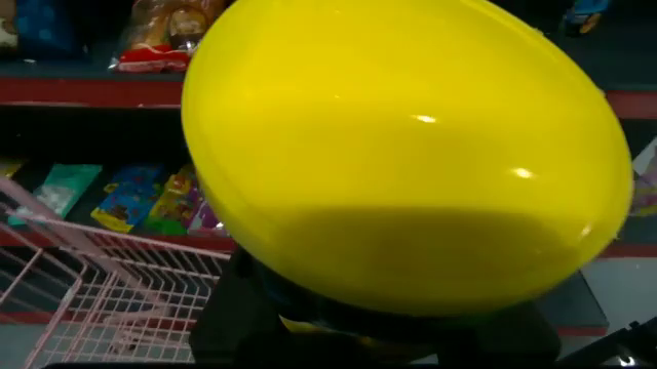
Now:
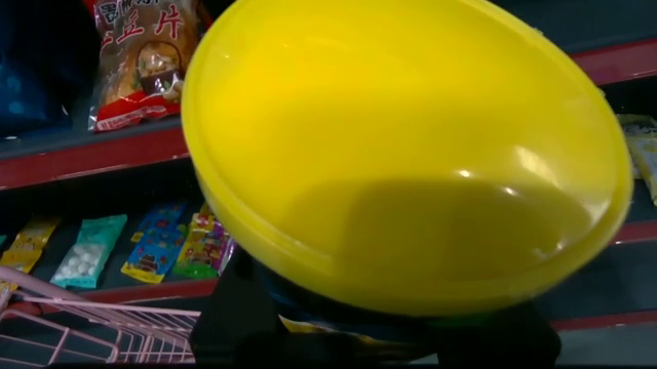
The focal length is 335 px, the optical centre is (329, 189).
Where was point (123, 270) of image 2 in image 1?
[93, 214]
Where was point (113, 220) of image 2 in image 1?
[87, 168]
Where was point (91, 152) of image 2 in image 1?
[110, 87]
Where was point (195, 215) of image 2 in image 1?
[172, 177]
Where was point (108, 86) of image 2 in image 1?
[137, 34]
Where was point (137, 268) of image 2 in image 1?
[107, 214]
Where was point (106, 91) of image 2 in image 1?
[134, 38]
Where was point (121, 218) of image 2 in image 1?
[96, 168]
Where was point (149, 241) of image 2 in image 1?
[123, 192]
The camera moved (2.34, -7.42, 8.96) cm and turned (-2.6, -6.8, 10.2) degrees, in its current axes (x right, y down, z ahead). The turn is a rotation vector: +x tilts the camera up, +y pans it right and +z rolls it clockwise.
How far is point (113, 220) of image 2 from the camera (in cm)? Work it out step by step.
Same point in image 1: (87, 168)
Lens distortion: small
Without the rotation = (87, 168) rotated by (2.6, 6.8, -10.2) degrees = (141, 192)
Disparity in x = 141 - 113 = 28 px
Pixels from centre = 141 - 329 = -188 px
Depth = (focal length * move right - pixels from centre * move ahead) / disparity = (335 * 2.34 - (-188) * 8.96) / 28 = (783.9 - (-1684.48)) / 28 = 2468.38 / 28 = 88.2 cm
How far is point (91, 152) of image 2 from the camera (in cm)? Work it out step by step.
Same point in image 1: (110, 87)
Lens distortion: small
Without the rotation = (110, 87) rotated by (2.6, 6.8, -10.2) degrees = (146, 113)
Disparity in x = 146 - 91 = 55 px
Pixels from centre = 146 - 329 = -183 px
Depth = (focal length * move right - pixels from centre * move ahead) / disparity = (335 * 2.34 - (-183) * 8.96) / 55 = (783.9 - (-1639.68)) / 55 = 2423.58 / 55 = 44.1 cm
